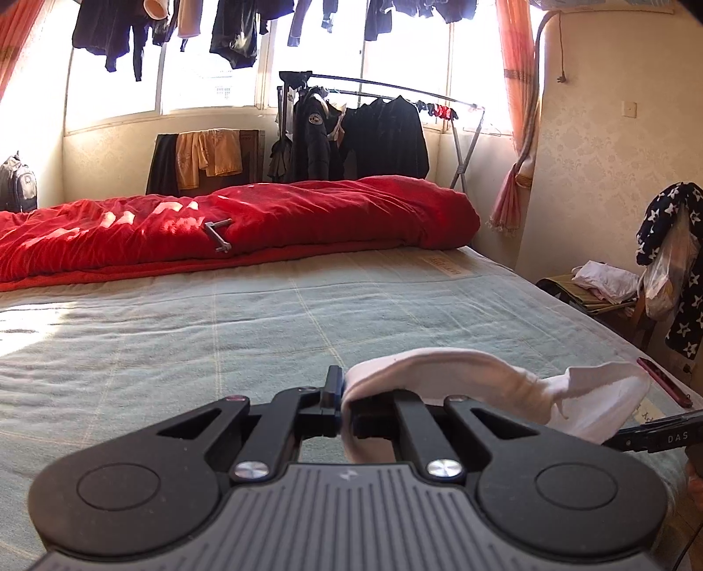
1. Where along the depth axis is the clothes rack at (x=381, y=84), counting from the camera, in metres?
1.685 metres
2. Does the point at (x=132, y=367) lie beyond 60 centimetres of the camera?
no
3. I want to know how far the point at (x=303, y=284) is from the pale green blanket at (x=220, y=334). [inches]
8.8 inches
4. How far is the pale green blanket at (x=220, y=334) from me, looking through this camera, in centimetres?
46.4 centimetres
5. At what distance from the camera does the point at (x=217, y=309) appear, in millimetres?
534 millimetres
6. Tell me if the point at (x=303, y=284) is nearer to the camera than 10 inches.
no
